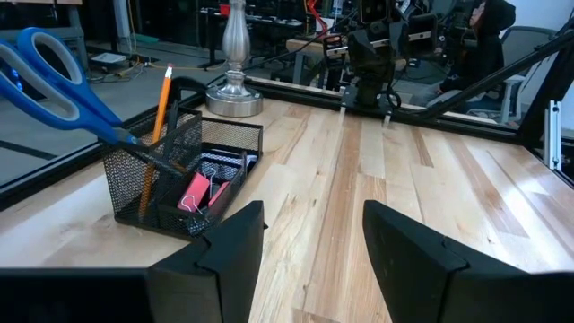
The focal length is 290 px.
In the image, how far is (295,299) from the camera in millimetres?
249

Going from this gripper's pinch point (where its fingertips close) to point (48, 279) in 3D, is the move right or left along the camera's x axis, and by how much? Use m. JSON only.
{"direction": "left", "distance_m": 0.039}

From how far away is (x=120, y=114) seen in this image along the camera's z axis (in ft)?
8.665

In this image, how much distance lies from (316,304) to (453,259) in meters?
0.209

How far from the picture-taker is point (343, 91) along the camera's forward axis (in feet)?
2.626

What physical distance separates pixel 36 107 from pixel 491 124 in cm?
82.1

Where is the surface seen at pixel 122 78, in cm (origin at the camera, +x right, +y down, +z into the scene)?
(-204.3, -105.3, 353.5)

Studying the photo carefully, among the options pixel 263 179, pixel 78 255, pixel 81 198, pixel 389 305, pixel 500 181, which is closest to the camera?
pixel 389 305

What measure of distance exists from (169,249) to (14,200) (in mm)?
186

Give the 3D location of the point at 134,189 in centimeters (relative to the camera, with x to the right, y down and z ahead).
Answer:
(-15.6, 2.6, 29.2)

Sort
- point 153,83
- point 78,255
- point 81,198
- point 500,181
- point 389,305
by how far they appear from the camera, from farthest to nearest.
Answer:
point 153,83, point 500,181, point 81,198, point 78,255, point 389,305

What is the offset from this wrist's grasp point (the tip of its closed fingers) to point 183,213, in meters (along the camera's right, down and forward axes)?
(-0.111, 0.028, 0.167)

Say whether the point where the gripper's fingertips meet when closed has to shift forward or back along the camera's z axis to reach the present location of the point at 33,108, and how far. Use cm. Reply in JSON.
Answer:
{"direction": "forward", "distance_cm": 8.4}

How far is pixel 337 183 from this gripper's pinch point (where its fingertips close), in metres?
0.319

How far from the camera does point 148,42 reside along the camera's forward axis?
4.601m

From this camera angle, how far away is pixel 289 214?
34.8 centimetres

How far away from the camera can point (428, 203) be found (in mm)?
403

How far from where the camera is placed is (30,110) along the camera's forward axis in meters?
0.193

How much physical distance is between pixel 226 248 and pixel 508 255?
0.380m

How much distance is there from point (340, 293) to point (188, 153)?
229 millimetres

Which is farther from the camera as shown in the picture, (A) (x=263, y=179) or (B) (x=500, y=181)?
(B) (x=500, y=181)

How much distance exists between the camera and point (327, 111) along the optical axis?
0.699 meters

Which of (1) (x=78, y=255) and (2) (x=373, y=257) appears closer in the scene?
(2) (x=373, y=257)

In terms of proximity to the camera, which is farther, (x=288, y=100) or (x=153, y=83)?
(x=153, y=83)

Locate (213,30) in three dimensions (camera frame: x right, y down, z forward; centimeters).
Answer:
(-112.8, -198.1, 429.3)

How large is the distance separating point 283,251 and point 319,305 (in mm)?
67

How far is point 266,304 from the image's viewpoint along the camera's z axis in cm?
24.1
